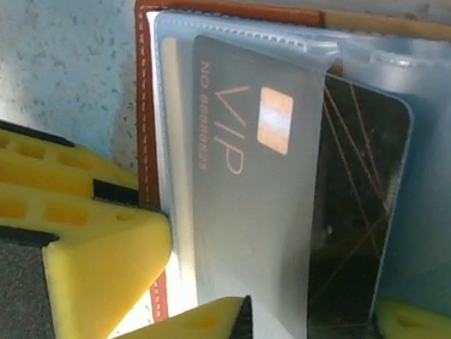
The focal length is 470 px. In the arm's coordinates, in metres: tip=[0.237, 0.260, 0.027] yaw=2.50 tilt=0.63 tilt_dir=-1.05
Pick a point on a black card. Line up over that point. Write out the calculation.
Black card: pixel (355, 201)
Where the gripper would land: (314, 310)
Error right in the image ≈ 0.009 m
Error up in the image ≈ 0.026 m
Image right, in the arm's axes = (cos(yaw), sin(yaw)) = (cos(2.50), sin(2.50)) = (-0.801, 0.598)
Image up, in the arm's axes = (-sin(yaw), cos(yaw)) = (-0.598, -0.801)
Move = error right × image right + error up × image up = 0.009 × (-0.801, 0.598) + 0.026 × (-0.598, -0.801) = (-0.023, -0.015) m
Target = tip + move = (0.237, 0.260) + (-0.023, -0.015) = (0.214, 0.245) m
Length of the move = √((-0.023)² + (-0.015)²) = 0.027 m
Lined up already (within 0.02 m)? 0.027 ≥ 0.02, so no
